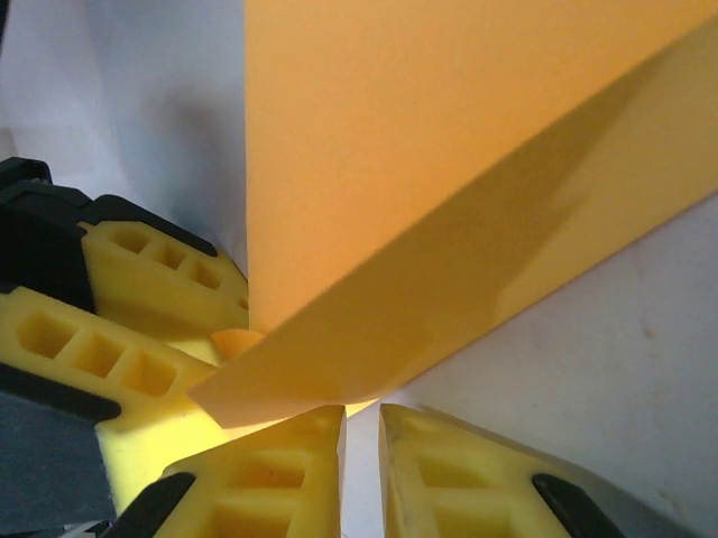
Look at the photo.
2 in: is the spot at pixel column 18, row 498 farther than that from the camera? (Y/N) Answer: Y
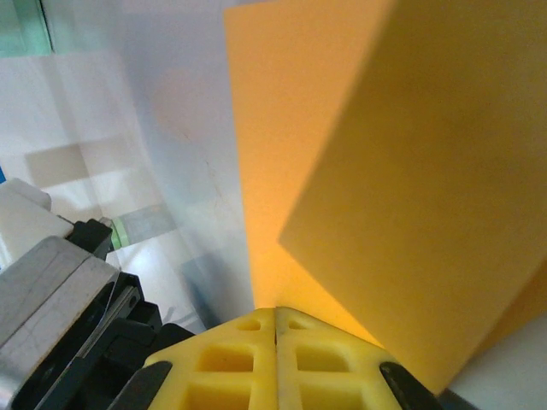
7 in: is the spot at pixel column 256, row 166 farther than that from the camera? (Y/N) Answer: N
